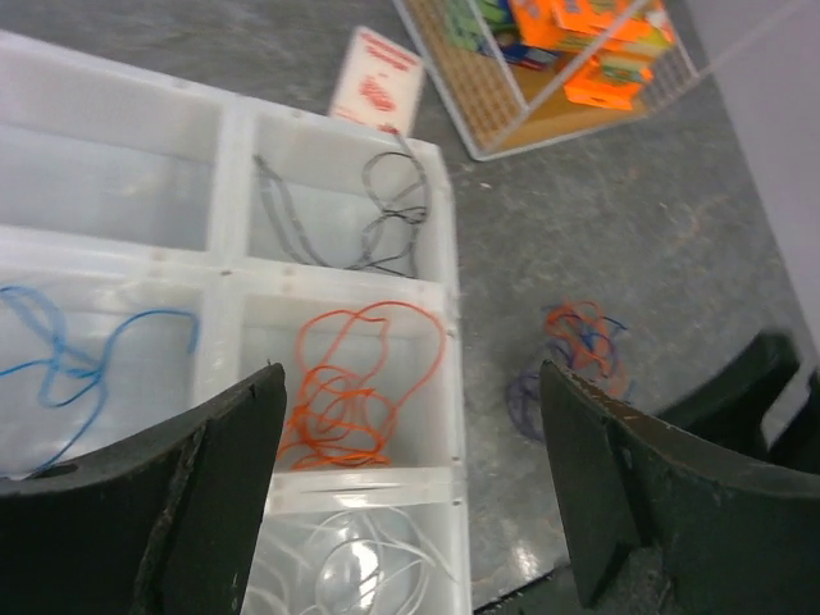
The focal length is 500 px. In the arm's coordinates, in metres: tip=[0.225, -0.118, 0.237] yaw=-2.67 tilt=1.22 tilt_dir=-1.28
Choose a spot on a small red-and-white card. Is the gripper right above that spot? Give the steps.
Small red-and-white card: pixel (377, 95)
Spot straight below the gripper: (272, 429)
Gap right in the picture ≈ 0.059 m
Gap up in the picture ≈ 0.275 m
Picture right, in the arm's axes = (cos(yaw), sin(yaw)) = (cos(-2.67), sin(-2.67)) = (-0.891, -0.454)
Picture up, in the arm's axes = (-sin(yaw), cos(yaw)) = (0.454, -0.891)
Move = gap right · picture right + gap up · picture up = 0.059 · (-0.891, -0.454) + 0.275 · (0.454, -0.891) = (0.072, -0.272) m
Target = tip + move = (0.225, -0.118) + (0.072, -0.272) = (0.297, -0.390) m
Length of the move = √(0.072² + (-0.272)²) = 0.281 m
Lined up (within 0.02 m)? 0.281 ≥ 0.02, so no
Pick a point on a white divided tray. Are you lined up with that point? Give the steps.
White divided tray: pixel (135, 212)
Spot straight below the gripper: (272, 429)
Gap right in the picture ≈ -0.105 m
Gap up in the picture ≈ 0.142 m
Picture right, in the arm's axes = (cos(yaw), sin(yaw)) = (cos(-2.67), sin(-2.67)) = (-0.891, -0.454)
Picture up, in the arm's axes = (-sin(yaw), cos(yaw)) = (0.454, -0.891)
Move = gap right · picture right + gap up · picture up = -0.105 · (-0.891, -0.454) + 0.142 · (0.454, -0.891) = (0.158, -0.079) m
Target = tip + move = (0.225, -0.118) + (0.158, -0.079) = (0.383, -0.197) m
Length of the move = √(0.158² + (-0.079)²) = 0.177 m
Lined up (within 0.02 m)? 0.177 ≥ 0.02, so no
